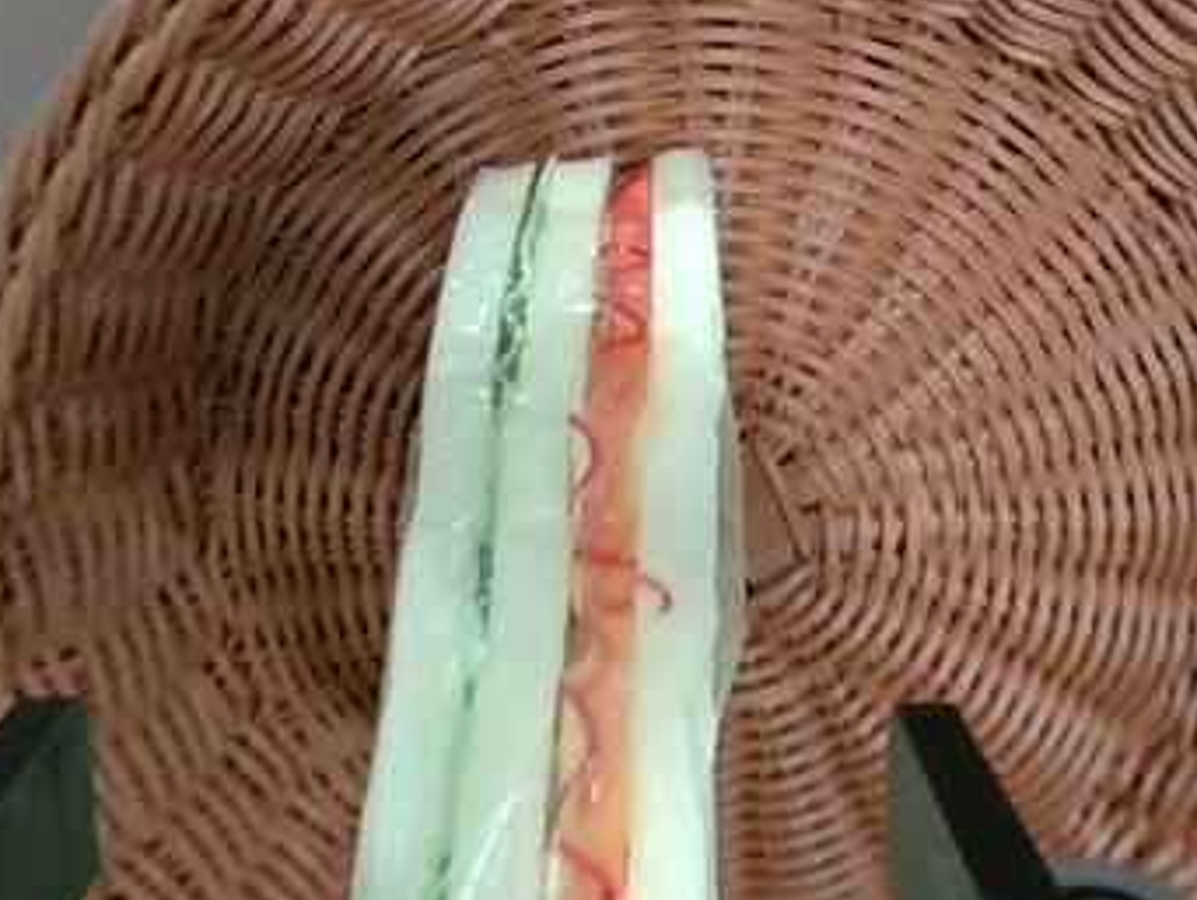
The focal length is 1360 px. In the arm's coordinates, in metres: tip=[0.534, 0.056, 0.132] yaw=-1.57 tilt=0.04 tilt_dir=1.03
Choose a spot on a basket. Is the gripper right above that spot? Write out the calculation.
Basket: at (1156, 428)
Spot straight below the gripper: (530, 592)
Gap right in the picture: about 0.122 m
Gap up in the picture: about 0.006 m
Picture right, in the arm's axes = (cos(yaw), sin(yaw)) = (cos(-1.57), sin(-1.57)) = (0.001, -1.000)
Picture up, in the arm's axes = (-sin(yaw), cos(yaw)) = (1.000, 0.001)
Move = gap right * picture right + gap up * picture up = 0.122 * (0.001, -1.000) + 0.006 * (1.000, 0.001) = (0.006, -0.122) m
Goal = tip + move = (0.534, 0.056) + (0.006, -0.122) = (0.540, -0.066) m
Distance to move = sqrt(0.006^2 + (-0.122)^2) = 0.122 m
Lined up (within 0.02 m)? 0.122 >= 0.02, so no
